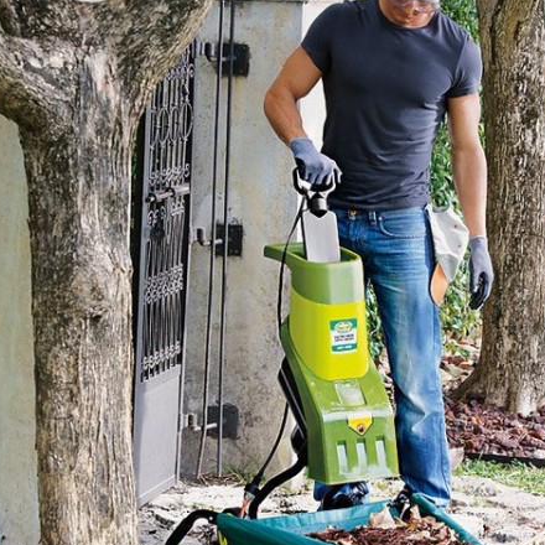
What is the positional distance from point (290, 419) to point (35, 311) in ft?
10.9

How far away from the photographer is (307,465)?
7.99 metres

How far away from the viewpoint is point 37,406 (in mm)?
6173

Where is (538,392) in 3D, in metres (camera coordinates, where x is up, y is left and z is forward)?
(-0.56, -1.24, 11.57)

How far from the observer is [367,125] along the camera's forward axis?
8.32 m

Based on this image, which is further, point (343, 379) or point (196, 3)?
point (343, 379)

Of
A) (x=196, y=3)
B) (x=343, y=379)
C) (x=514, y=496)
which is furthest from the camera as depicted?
(x=514, y=496)

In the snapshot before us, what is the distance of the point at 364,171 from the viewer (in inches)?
329

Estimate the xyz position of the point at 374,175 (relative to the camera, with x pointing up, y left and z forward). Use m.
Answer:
(0.33, -0.34, 8.35)

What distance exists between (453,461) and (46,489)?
444 centimetres

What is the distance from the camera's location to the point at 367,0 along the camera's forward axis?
27.5 feet

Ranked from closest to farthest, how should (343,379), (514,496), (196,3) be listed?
(196,3) < (343,379) < (514,496)

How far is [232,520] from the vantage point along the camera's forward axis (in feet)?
25.8

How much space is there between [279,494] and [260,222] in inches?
40.9

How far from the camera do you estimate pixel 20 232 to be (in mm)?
7110

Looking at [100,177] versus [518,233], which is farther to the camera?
[518,233]

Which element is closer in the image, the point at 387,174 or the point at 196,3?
the point at 196,3

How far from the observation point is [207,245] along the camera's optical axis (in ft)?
31.0

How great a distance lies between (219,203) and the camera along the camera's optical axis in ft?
31.0

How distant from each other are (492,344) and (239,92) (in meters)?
2.72

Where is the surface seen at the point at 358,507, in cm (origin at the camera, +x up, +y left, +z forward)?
(-78, -29, 825)

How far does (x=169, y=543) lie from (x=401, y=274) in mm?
1204

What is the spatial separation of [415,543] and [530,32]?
153 inches
